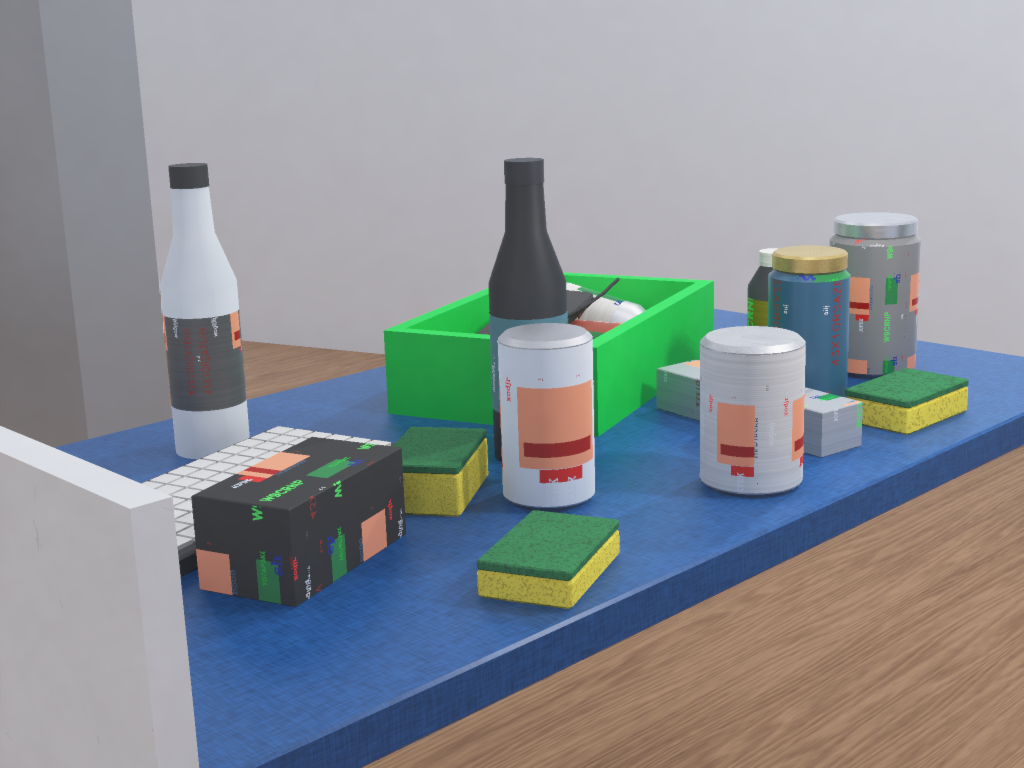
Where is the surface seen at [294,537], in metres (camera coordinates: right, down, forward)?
(-0.128, 0.090, 0.826)

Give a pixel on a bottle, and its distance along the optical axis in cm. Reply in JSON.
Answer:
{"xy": [201, 324], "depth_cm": 109.6}

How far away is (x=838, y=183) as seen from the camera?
139.10 inches

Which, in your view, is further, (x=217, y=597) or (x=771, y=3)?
(x=771, y=3)

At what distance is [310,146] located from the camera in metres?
4.247

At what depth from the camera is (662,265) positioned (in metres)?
3.808

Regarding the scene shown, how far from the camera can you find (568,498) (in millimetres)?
977

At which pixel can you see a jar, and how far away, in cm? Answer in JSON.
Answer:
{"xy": [814, 309], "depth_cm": 114.3}

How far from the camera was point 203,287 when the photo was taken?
1090 mm

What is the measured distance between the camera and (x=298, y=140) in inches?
167.78

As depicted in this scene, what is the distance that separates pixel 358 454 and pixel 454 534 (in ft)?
0.285

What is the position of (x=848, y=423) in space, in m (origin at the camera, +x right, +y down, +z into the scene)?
(0.261, 0.031, 1.088)

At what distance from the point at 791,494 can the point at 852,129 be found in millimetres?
2664

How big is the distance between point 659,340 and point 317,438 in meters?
0.413

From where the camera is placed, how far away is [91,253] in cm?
210.5

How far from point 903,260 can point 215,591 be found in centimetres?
71.3

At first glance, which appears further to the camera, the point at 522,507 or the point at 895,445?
the point at 895,445

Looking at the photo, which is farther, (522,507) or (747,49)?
(747,49)

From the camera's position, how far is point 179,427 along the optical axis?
1.126 meters
